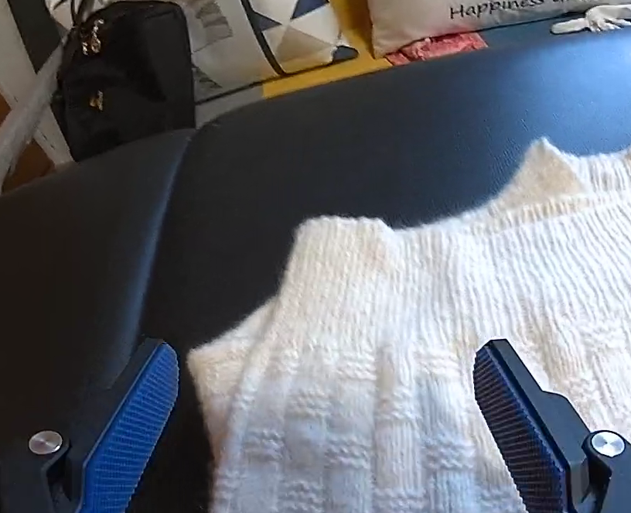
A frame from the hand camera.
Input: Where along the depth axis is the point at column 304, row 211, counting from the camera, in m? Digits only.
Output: 0.282
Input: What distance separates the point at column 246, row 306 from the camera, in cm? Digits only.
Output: 25.4
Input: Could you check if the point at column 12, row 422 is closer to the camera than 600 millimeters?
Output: yes
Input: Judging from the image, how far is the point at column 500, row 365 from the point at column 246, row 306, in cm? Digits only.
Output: 17.4
